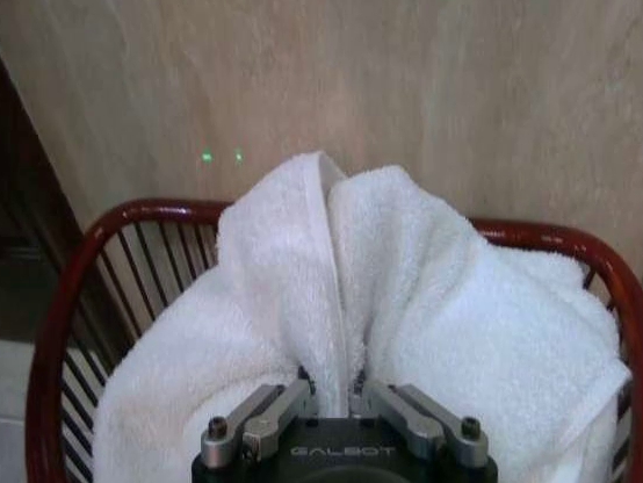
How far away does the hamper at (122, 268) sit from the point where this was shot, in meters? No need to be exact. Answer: 0.35m
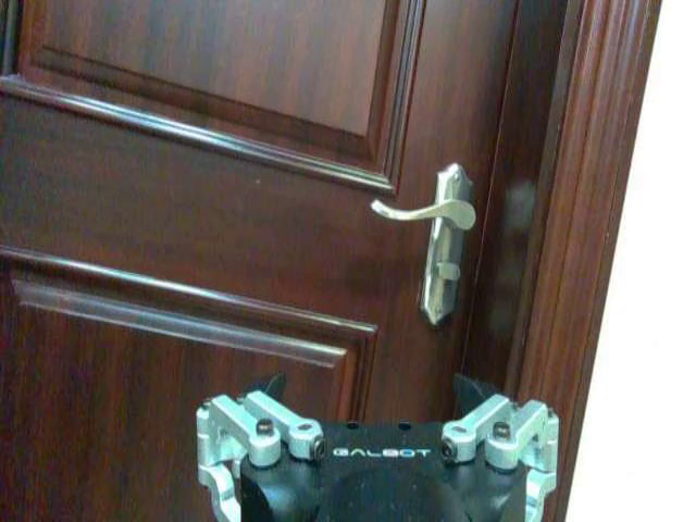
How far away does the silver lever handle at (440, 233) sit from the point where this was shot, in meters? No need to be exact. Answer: 0.41m
